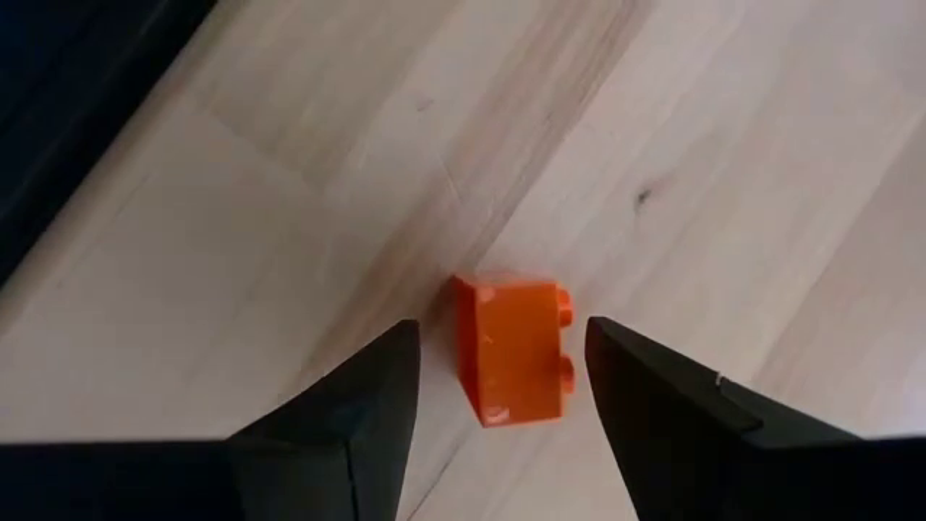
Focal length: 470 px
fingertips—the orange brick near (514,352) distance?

Looks like 0.004 meters.

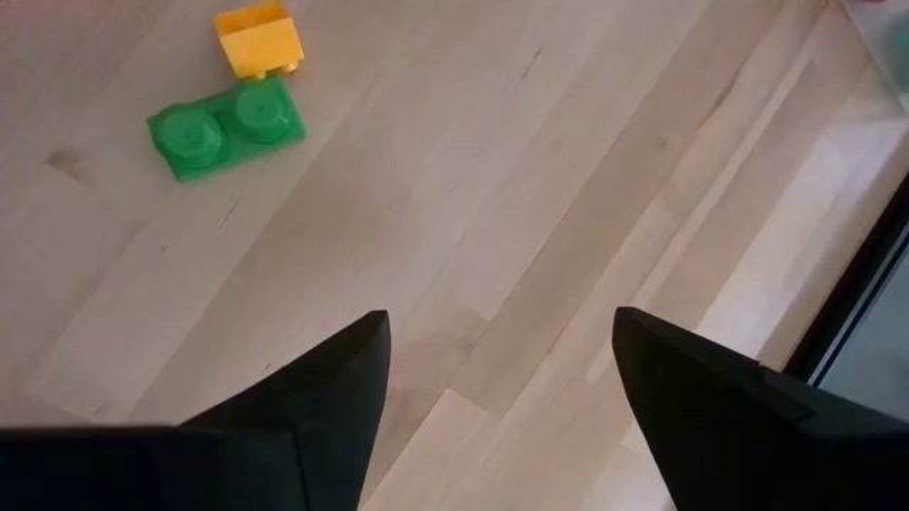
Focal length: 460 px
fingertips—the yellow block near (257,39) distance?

Looks like 0.174 meters.

